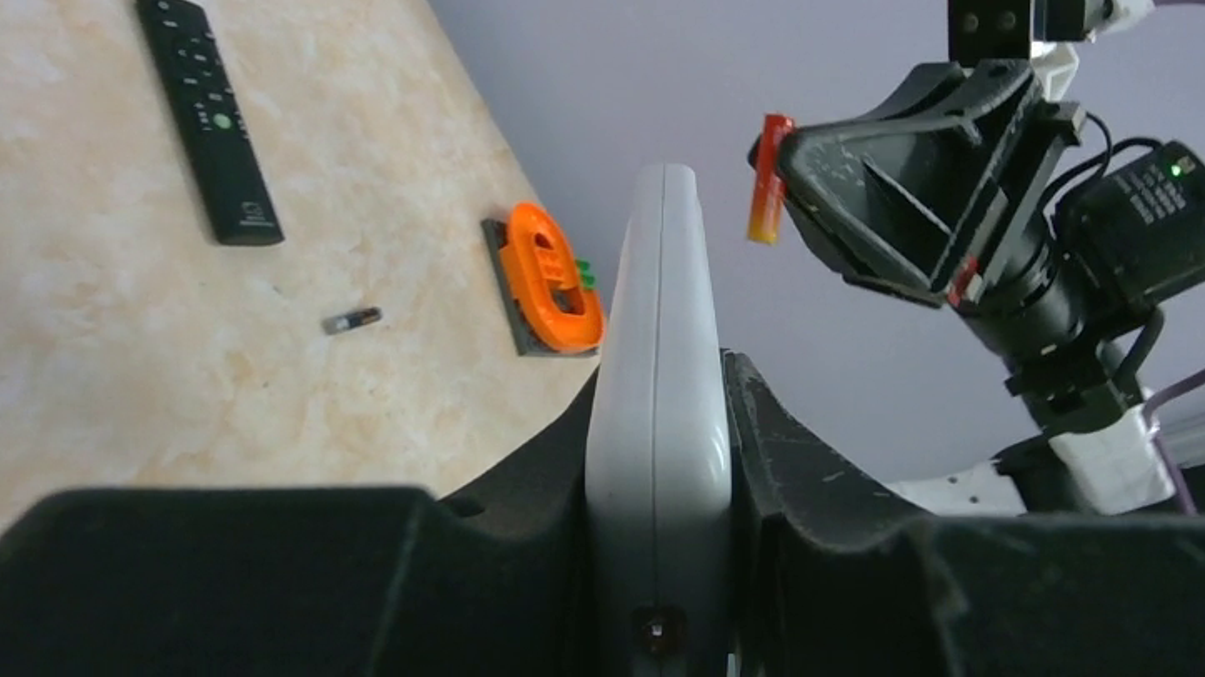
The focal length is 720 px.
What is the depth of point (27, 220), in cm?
30.7
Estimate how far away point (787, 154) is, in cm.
23.2
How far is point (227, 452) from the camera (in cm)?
34.7
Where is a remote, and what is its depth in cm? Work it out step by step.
Pixel: (217, 144)
Edges: (177, 127), (237, 106)
Apparent size = sqrt((237 - 177)**2 + (127 - 106)**2) = 64 px
Real size ~ 3.6 cm
Depth = focal length * real size / apparent size = 720 * 3.6 / 64 = 40.5 cm
